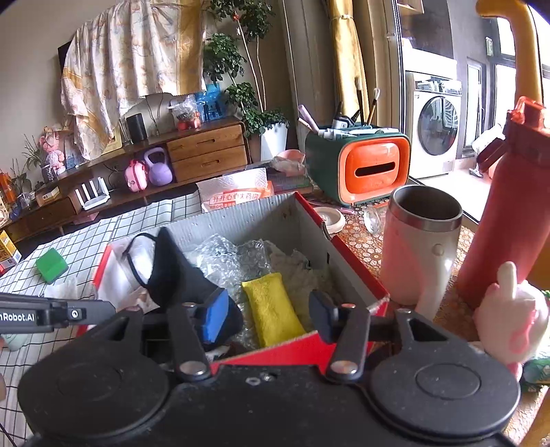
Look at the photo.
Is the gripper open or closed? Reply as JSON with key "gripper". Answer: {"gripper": "open"}
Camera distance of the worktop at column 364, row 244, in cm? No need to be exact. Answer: About 40 cm.
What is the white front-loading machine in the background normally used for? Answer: Washing clothes
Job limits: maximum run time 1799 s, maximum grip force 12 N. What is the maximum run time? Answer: 1799 s
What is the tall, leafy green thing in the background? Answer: It is a potted plant.
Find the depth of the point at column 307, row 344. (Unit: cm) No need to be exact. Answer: About 17 cm.
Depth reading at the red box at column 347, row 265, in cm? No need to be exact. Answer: It's 23 cm away.
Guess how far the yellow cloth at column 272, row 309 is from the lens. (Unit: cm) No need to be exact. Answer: Depth: 23 cm.
